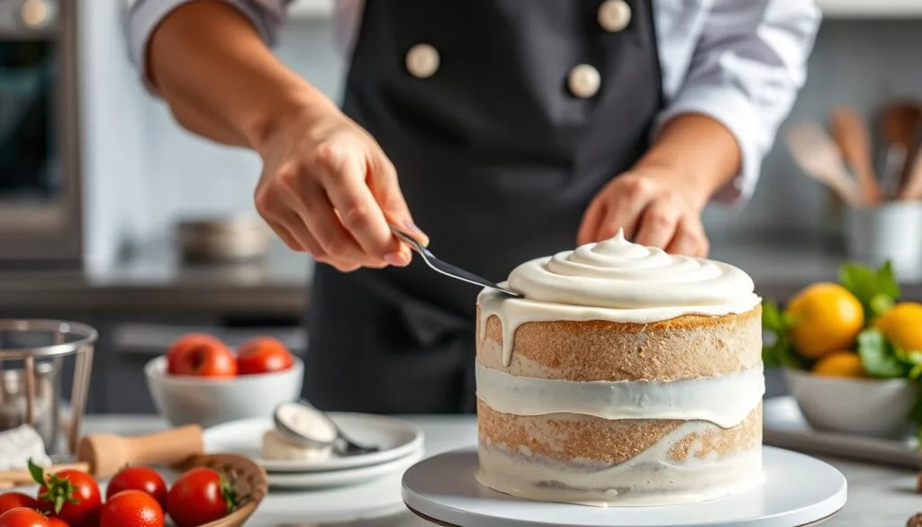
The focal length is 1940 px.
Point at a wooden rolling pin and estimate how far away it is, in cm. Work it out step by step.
Position in the image: (140, 449)
Edge pixels: (77, 457), (203, 441)
Span in the image = √((203 - 77)² + (457 - 441)²) = 127 px
Physical span ≈ 8.9 cm
Distance from the camera = focal length × physical span / span in the image = 1940 × 8.9 / 127 = 136.0 cm
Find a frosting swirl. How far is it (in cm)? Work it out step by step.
Position in the image: (629, 278)
Edge pixels: (510, 273), (754, 285)
Span in the image = √((754 - 510)² + (285 - 273)²) = 244 px
Physical span ≈ 14.7 cm
Distance from the camera = focal length × physical span / span in the image = 1940 × 14.7 / 244 = 116.9 cm
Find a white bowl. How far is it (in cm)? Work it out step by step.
Position in the image: (220, 394)
Edge pixels: (151, 396), (299, 392)
Span in the image = √((299 - 151)² + (396 - 392)²) = 148 px
Physical span ≈ 11.6 cm
Distance from the camera = focal length × physical span / span in the image = 1940 × 11.6 / 148 = 152.1 cm
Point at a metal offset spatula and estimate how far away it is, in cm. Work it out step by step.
Position in the image: (447, 266)
Edge pixels: (391, 230), (520, 297)
Span in the image = √((520 - 391)² + (297 - 230)²) = 145 px
Physical span ≈ 9.4 cm
Distance from the camera = focal length × physical span / span in the image = 1940 × 9.4 / 145 = 125.8 cm
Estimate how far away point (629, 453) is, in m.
1.149
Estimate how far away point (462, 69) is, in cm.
166.0
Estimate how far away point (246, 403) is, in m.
1.531
